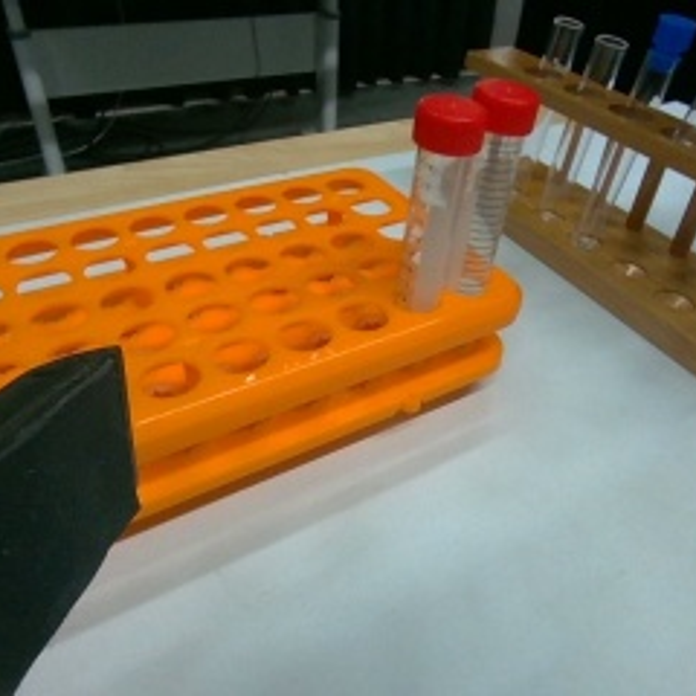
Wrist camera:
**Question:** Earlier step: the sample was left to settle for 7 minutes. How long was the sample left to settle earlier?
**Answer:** The sample was left to settle for 7 minutes.

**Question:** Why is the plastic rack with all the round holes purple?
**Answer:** The plastic rack with the round holes is actually orange, not purple.

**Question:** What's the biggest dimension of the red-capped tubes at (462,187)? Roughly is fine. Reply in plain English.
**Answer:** Around 72 mm, longest side.

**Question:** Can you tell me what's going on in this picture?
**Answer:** An orange plastic rack holding two red-capped tubes sits on a white surface, with a wooden rack of glass test tubes behind it and a dark gripper finger at the left edge.

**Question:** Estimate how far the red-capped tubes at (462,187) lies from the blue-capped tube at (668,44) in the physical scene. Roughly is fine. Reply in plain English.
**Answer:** ~150 mm

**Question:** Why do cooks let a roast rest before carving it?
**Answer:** Resting helps the meat hold on to its juices when it is cut.

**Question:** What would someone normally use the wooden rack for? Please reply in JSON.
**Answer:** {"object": "wooden rack", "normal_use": "holding test tubes upright"}

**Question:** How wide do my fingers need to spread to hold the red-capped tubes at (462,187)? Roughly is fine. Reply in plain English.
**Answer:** About 22 mm, judging by the image.

